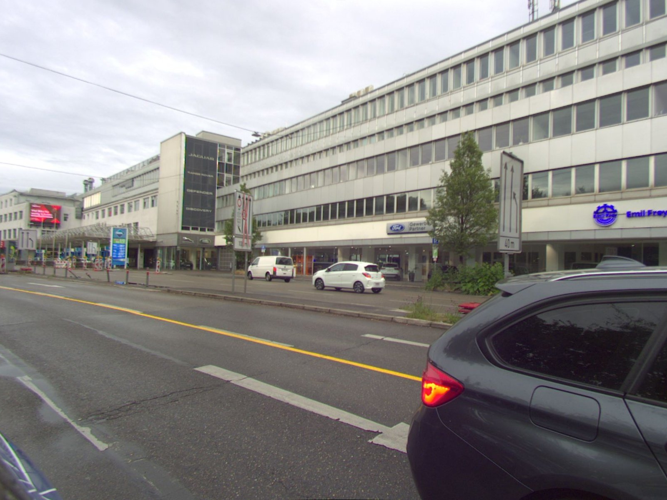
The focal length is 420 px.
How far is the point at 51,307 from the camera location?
483 inches

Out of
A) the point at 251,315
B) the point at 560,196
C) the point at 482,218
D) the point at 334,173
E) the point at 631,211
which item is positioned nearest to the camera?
the point at 251,315

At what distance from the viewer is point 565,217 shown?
23357 mm

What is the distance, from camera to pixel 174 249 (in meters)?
59.0

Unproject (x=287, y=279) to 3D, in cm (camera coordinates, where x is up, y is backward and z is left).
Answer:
(-213, -3098, 343)

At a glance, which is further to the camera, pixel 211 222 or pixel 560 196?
pixel 211 222

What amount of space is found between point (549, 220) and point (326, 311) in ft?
60.9

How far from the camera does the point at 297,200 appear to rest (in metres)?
45.2

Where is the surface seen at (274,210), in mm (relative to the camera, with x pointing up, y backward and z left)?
(4488, -48846, 6855)

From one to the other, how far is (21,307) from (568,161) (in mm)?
25778

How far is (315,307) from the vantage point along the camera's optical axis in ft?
37.5

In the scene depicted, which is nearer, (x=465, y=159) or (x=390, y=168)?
(x=465, y=159)

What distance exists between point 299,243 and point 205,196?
78.2ft

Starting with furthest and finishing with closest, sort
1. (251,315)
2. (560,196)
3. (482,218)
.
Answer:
(560,196)
(482,218)
(251,315)

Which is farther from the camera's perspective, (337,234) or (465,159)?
(337,234)

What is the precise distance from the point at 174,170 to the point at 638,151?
55.9 m

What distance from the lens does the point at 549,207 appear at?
2400 cm

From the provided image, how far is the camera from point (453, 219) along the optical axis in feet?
95.9

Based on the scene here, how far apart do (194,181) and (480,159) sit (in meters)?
45.6

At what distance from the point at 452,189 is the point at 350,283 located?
9891 millimetres

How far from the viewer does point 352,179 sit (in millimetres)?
39480

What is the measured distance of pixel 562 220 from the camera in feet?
77.0

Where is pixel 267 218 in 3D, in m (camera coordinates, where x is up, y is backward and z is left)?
(3.74, -50.66, 8.08)
